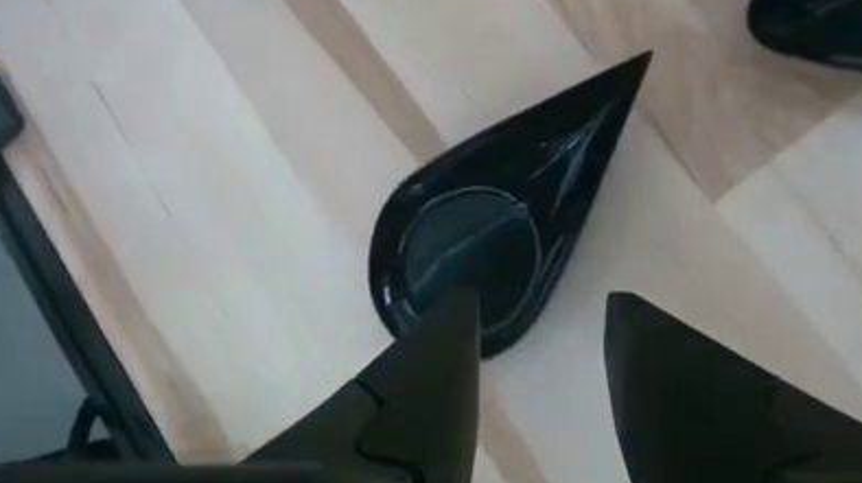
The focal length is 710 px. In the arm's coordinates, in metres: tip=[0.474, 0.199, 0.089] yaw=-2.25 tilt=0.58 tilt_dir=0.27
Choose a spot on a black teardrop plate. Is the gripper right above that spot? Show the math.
Black teardrop plate: at (482, 219)
Spot straight below the gripper: (663, 266)
Error right in the image ≈ -0.038 m
Error up in the image ≈ 0.012 m
Image right, in the arm's axes = (cos(yaw), sin(yaw)) = (cos(-2.25), sin(-2.25)) = (-0.628, -0.778)
Image up, in the arm's axes = (-sin(yaw), cos(yaw)) = (0.778, -0.628)
Move = error right · image right + error up · image up = -0.038 · (-0.628, -0.778) + 0.012 · (0.778, -0.628) = (0.033, 0.022) m
Target = tip + move = (0.474, 0.199) + (0.033, 0.022) = (0.507, 0.221) m
Length of the move = √(0.033² + 0.022²) = 0.040 m
Lined up (within 0.02 m)? 0.040 ≥ 0.02, so no
